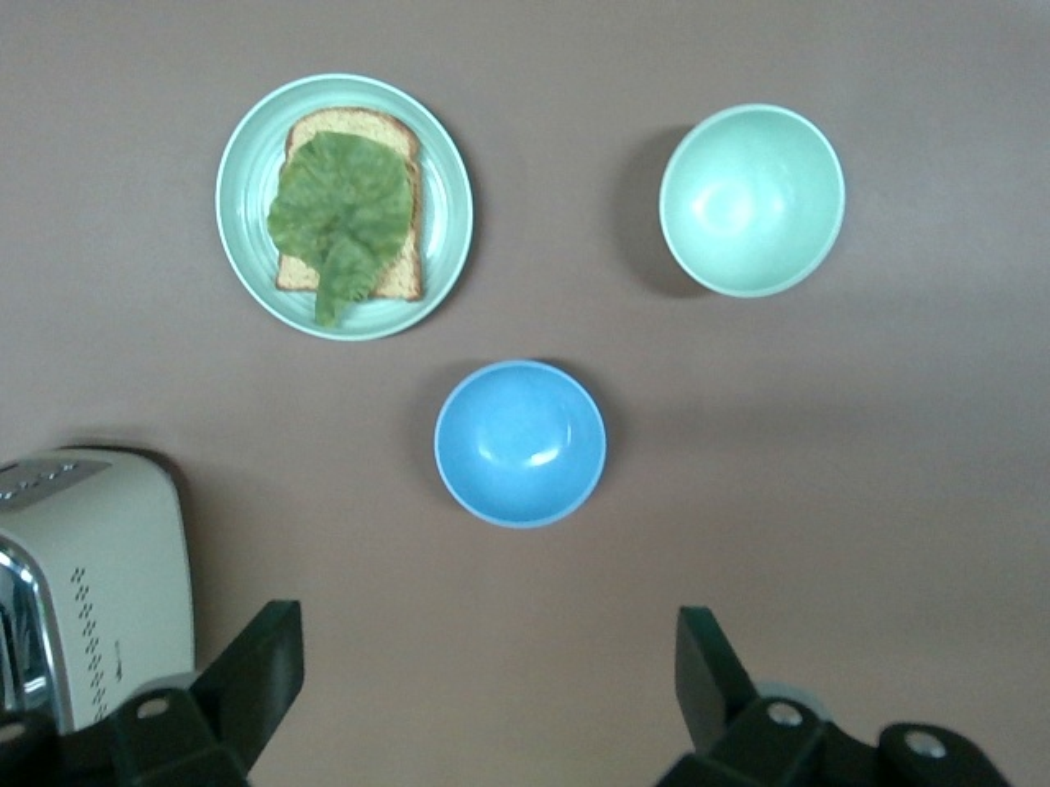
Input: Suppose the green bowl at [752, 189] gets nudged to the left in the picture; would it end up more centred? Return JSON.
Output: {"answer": "yes"}
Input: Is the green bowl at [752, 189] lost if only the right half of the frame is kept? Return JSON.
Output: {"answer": "no"}
